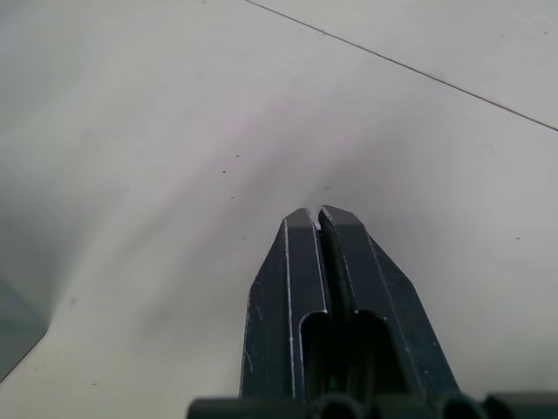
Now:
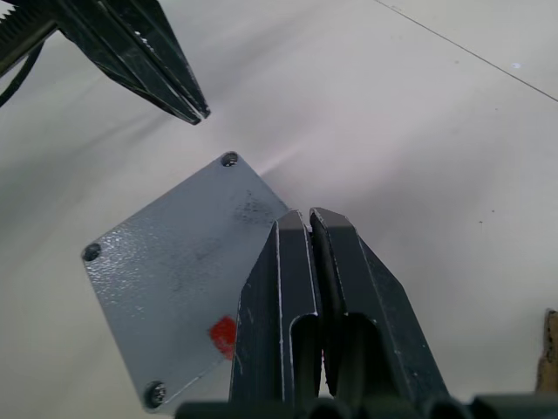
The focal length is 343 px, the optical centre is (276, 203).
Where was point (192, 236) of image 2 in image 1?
out of view
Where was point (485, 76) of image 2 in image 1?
[256, 13]
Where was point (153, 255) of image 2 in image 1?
out of view
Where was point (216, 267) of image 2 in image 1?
out of view
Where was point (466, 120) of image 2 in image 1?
[235, 60]
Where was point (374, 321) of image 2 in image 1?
on the gripper
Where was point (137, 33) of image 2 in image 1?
out of view
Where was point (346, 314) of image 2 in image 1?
on the gripper
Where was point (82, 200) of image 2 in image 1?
out of view
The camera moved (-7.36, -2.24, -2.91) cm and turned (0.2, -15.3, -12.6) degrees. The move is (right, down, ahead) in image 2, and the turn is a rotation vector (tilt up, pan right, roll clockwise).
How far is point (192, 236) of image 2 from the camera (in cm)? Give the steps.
In image 1: out of view, so can't triangulate
Depth by eye ≈ 12.6 cm
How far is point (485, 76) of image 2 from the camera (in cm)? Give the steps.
In image 1: (256, 13)
Lens distortion: small
With the camera's turn undone = (256, 13) rotated by (-0.2, 15.3, 12.6) degrees = (392, 18)
Parallax in x = 392 − 485 = -93 px
Pixels from centre = 392 − 276 = 116 px
Depth = (focal length × move right − pixels from centre × move ahead) ÷ parallax = (343 × (-7.36) − 116 × (-2.91)) ÷ (-93) = (-2524.48 − (-337.56)) ÷ (-93) = -2186.92 ÷ (-93) = 23.5 cm
